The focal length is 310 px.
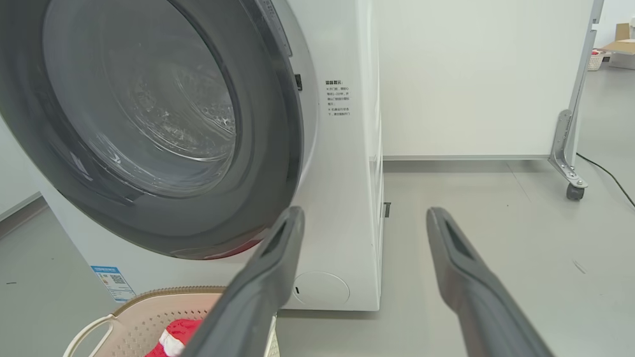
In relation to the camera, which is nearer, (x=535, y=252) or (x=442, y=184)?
(x=535, y=252)

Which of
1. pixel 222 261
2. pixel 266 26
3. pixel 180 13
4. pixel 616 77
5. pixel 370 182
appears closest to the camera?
pixel 266 26

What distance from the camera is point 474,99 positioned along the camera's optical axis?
2.804 feet

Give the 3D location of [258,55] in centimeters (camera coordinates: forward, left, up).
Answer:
(31.7, 5.7, 12.0)

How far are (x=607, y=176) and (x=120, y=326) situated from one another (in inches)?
50.05

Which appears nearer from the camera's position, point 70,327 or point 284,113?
point 284,113

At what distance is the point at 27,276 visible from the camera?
0.82 meters

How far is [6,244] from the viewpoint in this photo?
0.95 m

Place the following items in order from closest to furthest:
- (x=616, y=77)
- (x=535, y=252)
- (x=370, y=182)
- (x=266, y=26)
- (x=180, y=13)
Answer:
(x=266, y=26) < (x=180, y=13) < (x=370, y=182) < (x=535, y=252) < (x=616, y=77)

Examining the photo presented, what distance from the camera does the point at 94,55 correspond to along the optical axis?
446mm

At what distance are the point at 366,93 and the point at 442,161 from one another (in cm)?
79.7

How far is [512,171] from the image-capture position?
958 millimetres

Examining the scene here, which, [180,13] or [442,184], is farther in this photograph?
[442,184]

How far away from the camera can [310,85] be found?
0.37 meters

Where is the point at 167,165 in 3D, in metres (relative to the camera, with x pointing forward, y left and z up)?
(0.509, 0.230, 0.019)

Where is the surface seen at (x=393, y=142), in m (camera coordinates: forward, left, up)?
(0.979, -0.240, 0.113)

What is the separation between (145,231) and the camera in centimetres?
48.0

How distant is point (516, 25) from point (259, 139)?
29.71 inches

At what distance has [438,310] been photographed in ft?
1.82

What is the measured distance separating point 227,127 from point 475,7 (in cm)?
68.2

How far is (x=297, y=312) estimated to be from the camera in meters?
0.60

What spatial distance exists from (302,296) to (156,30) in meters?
0.45

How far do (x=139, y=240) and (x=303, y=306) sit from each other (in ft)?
0.94
